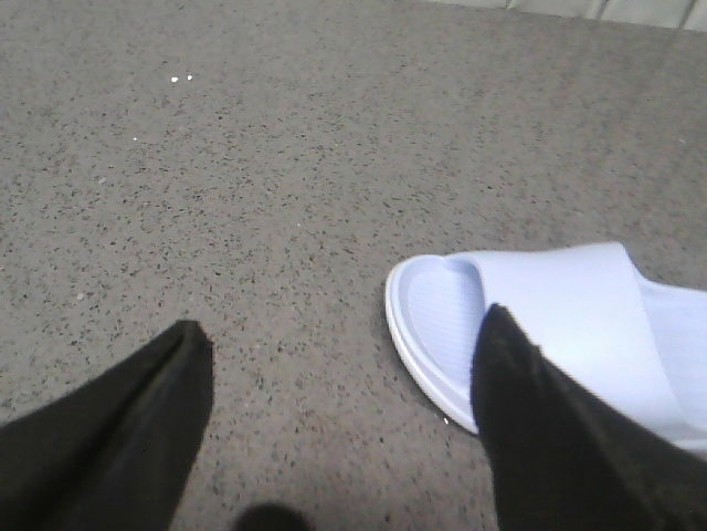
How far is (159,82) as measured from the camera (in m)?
0.448

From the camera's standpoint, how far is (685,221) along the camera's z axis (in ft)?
1.301

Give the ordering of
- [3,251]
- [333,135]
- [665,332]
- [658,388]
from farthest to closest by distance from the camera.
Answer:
[333,135] > [3,251] > [665,332] > [658,388]

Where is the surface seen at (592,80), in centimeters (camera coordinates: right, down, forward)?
(22.7, -15.3, 52.1)

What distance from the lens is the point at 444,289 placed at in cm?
31.1

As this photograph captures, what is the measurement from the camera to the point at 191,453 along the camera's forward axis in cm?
9.9

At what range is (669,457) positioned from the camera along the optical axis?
0.068 meters

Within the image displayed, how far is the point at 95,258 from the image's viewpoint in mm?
323

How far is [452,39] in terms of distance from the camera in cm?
54.7

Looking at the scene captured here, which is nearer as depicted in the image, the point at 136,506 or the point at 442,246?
the point at 136,506

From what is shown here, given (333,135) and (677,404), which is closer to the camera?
(677,404)

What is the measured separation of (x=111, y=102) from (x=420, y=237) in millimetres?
263

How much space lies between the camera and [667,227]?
15.36 inches

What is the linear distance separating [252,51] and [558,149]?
281 mm

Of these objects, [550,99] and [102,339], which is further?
[550,99]

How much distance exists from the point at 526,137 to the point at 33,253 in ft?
1.197

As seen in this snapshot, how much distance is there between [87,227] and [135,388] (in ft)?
0.961

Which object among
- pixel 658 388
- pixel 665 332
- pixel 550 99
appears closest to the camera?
pixel 658 388

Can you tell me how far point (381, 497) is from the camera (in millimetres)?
250

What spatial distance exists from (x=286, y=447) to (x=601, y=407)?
8.21 inches

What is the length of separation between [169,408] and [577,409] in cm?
6.2

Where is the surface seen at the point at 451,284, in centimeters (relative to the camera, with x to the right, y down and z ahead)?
(5.6, 2.5, 31.3)

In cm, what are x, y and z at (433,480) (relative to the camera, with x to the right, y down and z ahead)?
(3.7, 11.3, 25.7)
